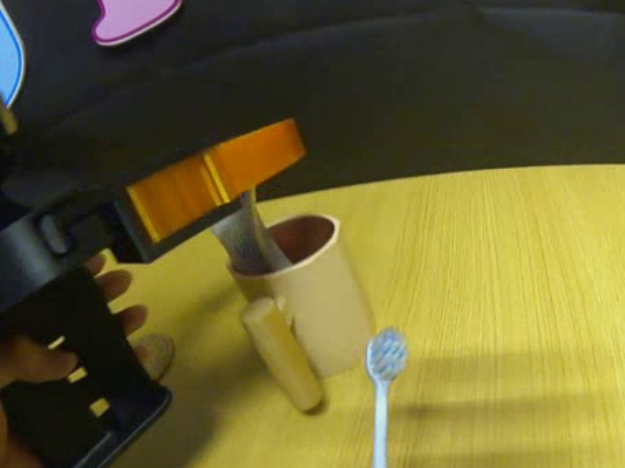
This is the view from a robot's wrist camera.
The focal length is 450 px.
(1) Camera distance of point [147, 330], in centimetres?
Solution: The depth of point [147, 330] is 44.5 cm.
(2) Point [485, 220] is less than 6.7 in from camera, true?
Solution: Nope.
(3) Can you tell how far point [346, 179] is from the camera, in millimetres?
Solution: The camera sees point [346, 179] at a depth of 564 mm.
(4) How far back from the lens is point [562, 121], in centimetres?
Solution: The range from the camera to point [562, 121] is 42.4 cm.
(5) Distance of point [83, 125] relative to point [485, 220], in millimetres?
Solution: From point [485, 220] to point [83, 125] it is 528 mm.
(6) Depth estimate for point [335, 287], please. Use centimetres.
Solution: Point [335, 287] is at a depth of 27.4 cm.
